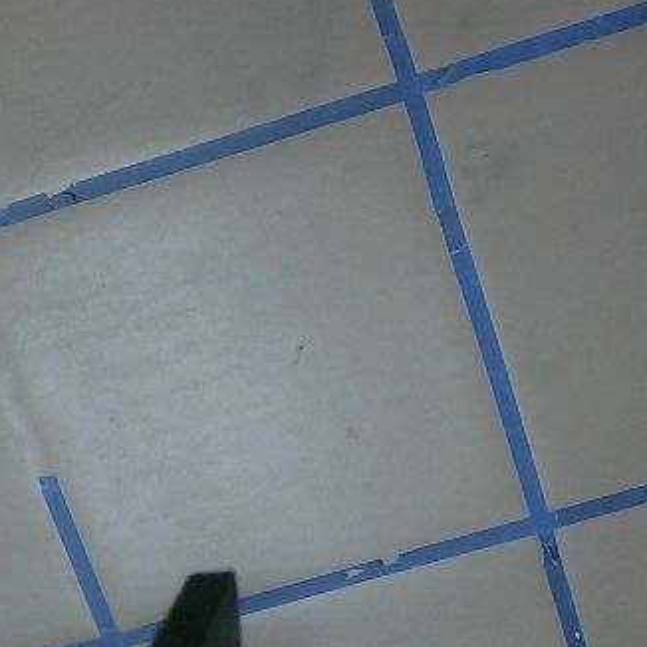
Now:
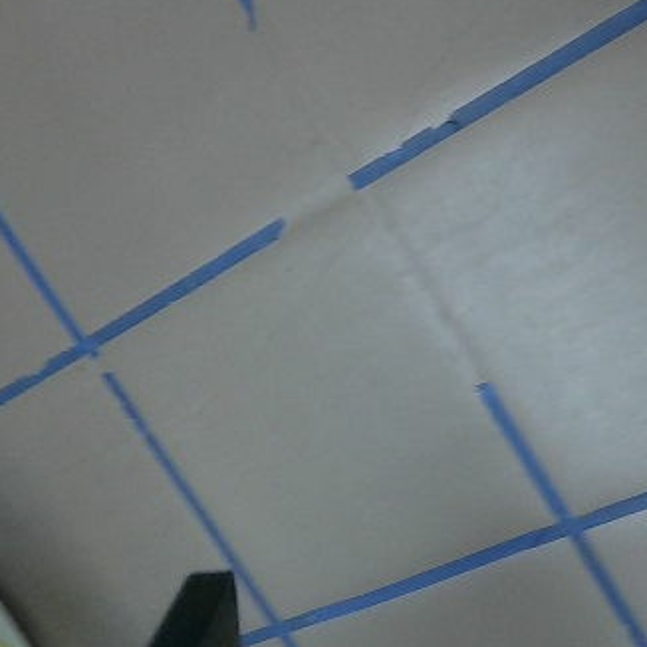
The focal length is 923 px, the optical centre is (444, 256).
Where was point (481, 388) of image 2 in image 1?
[44, 480]
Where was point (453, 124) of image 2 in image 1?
[70, 195]
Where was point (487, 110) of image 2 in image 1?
[109, 188]
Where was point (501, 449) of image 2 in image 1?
[54, 550]
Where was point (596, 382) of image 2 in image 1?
[171, 487]
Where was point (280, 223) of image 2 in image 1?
out of view
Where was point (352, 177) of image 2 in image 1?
out of view
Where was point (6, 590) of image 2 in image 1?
out of view
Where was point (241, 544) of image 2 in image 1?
out of view
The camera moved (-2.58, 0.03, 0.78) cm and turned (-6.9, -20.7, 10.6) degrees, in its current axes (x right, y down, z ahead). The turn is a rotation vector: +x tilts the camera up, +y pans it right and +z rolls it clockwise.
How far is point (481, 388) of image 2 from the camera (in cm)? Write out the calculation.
Match in image 1: (44, 480)
Lens distortion: small
Without the rotation = (44, 480) rotated by (6.9, 20.7, -10.6) degrees = (436, 386)
Parallax in x = 436 - 481 = -45 px
Pixels from centre = 436 - 444 = -8 px
Depth = (focal length * move right - pixels from centre * move ahead) / parallax = (923 * (-2.58) - (-8) * 0.78) / (-45) = (-2381.34 - (-6.24)) / (-45) = -2375.1 / (-45) = 52.8 cm
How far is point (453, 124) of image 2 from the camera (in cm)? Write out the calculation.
Match in image 1: (70, 195)
Lens distortion: small
Without the rotation = (70, 195) rotated by (6.9, 20.7, -10.6) degrees = (404, 126)
Parallax in x = 404 - 453 = -49 px
Pixels from centre = 404 - 444 = -40 px
Depth = (focal length * move right - pixels from centre * move ahead) / parallax = (923 * (-2.58) - (-40) * 0.78) / (-49) = (-2381.34 - (-31.2)) / (-49) = -2350.14 / (-49) = 48.0 cm
